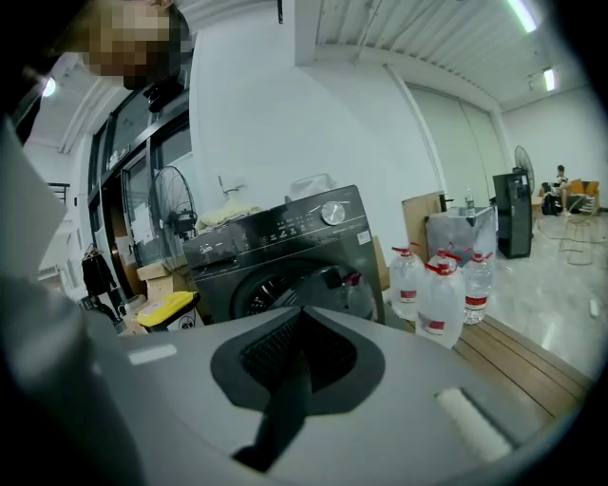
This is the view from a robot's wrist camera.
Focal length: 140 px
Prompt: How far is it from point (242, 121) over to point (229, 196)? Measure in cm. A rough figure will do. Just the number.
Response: 69

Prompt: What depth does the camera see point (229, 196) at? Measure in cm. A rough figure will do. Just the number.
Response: 108

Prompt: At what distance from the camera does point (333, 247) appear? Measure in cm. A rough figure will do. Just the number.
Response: 40

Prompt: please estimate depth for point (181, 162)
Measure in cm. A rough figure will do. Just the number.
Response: 129

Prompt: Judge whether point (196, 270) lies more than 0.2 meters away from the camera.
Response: yes

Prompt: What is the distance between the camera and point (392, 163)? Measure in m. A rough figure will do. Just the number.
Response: 1.11

